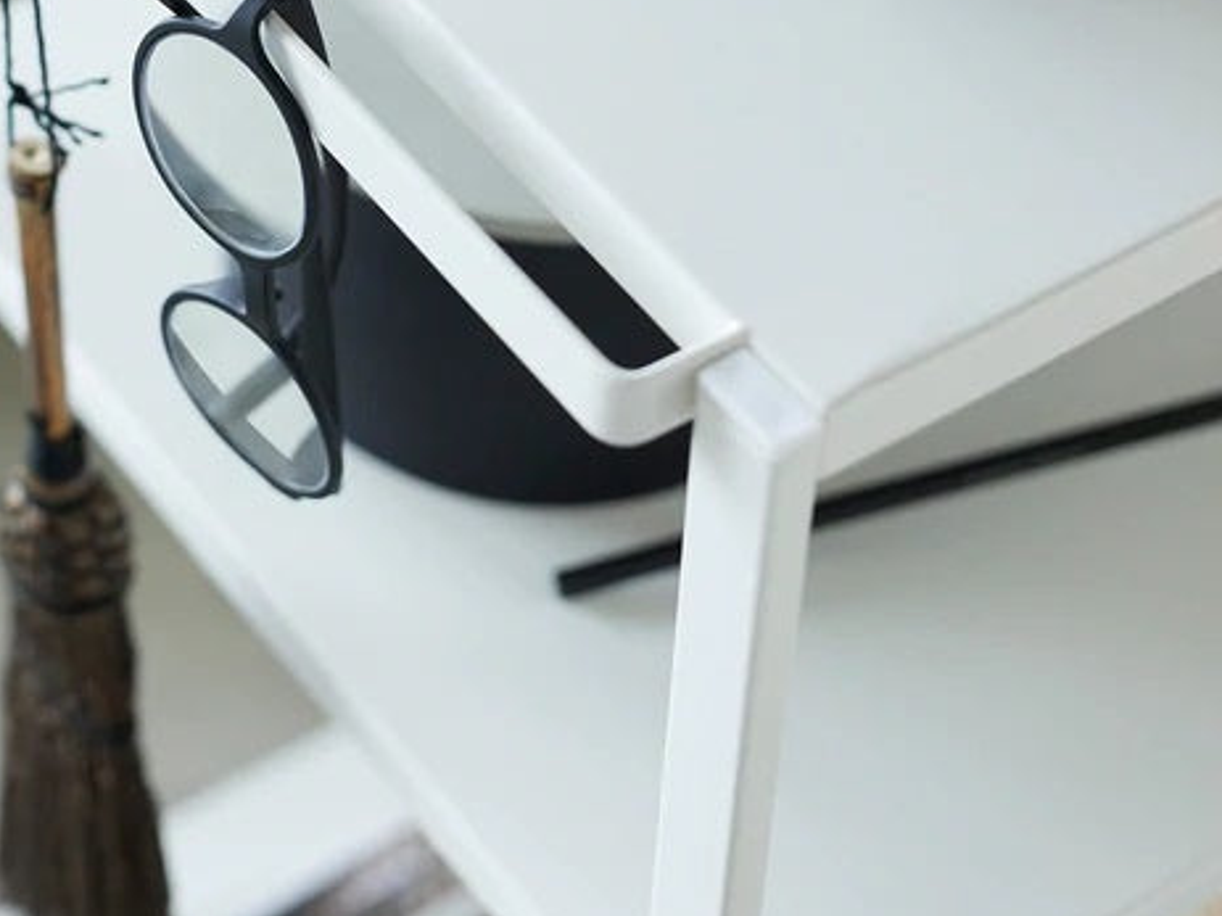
From the viewpoint of this photo, the black eyeglasses is 110 cm away.
Between point column 745, row 458 and point column 954, row 714, the one more in the foreground is point column 745, row 458.
As for the eyeglass temple arm near column 312, row 40 and point column 38, row 687, the farther away is point column 38, row 687.
